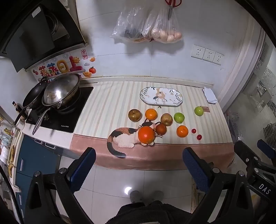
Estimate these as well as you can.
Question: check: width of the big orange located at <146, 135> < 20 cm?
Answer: Yes

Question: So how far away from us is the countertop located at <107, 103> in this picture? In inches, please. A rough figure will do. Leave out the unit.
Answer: 25

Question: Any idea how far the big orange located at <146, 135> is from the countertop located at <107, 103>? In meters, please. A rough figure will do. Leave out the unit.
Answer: 0.34

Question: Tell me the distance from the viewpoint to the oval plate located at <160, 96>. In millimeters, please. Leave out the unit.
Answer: 665

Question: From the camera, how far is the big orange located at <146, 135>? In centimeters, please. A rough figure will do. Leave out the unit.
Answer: 46

